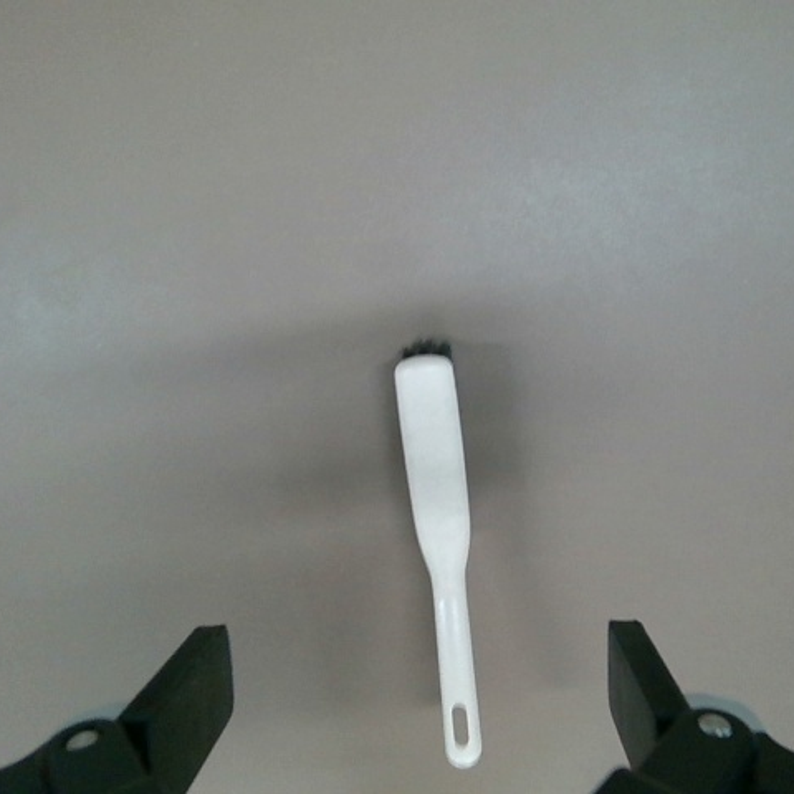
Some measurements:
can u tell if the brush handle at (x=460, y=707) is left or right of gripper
right

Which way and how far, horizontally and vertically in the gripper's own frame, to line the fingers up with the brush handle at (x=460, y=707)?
0.5 inches to the right, then 7.1 inches down

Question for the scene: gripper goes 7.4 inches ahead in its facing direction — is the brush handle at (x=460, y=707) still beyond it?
yes

